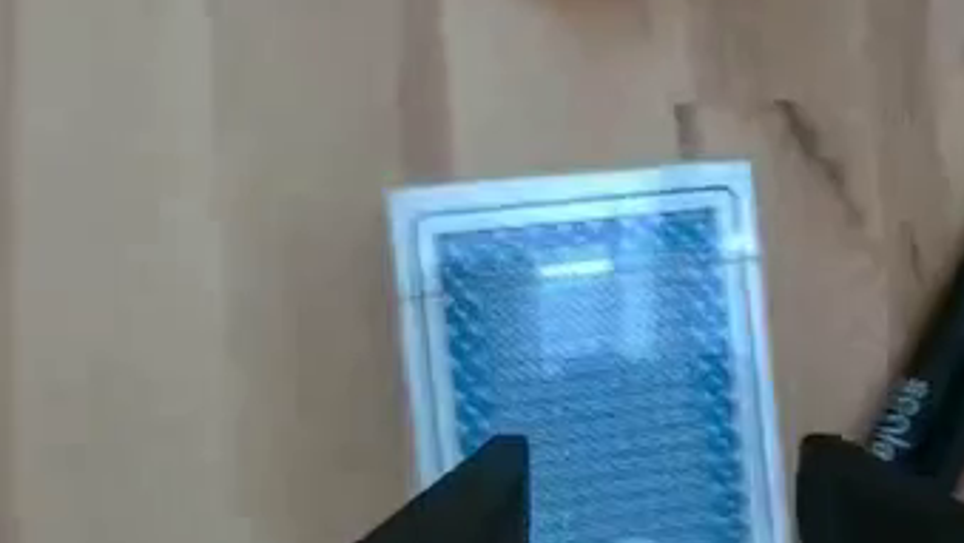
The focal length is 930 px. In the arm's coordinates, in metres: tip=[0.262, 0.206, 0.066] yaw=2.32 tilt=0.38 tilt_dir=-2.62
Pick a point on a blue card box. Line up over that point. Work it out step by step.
Blue card box: at (592, 405)
Spot straight below the gripper: (604, 412)
Offset right in the image ≈ -0.002 m
Offset up in the image ≈ 0.001 m
Image right, in the arm's axes = (cos(yaw), sin(yaw)) = (cos(2.32), sin(2.32)) = (-0.681, 0.732)
Image up, in the arm's axes = (-sin(yaw), cos(yaw)) = (-0.732, -0.681)
Move = offset right · image right + offset up · image up = -0.002 · (-0.681, 0.732) + 0.001 · (-0.732, -0.681) = (0.001, -0.002) m
Target = tip + move = (0.262, 0.206) + (0.001, -0.002) = (0.263, 0.204) m
Distance to move = √(0.001² + (-0.002)²) = 0.002 m
Lined up before the move (within 0.02 m)? 0.002 < 0.02, so yes
